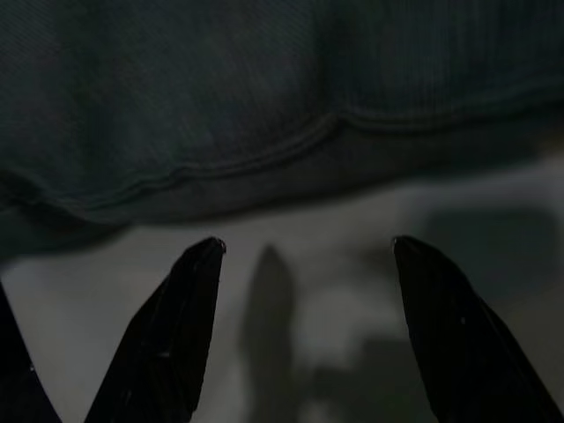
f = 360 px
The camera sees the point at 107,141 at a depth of 10.8 cm.
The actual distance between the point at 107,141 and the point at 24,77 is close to 2.6 cm.
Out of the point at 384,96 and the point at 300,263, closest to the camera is the point at 384,96.
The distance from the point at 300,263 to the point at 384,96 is 8.8 cm.
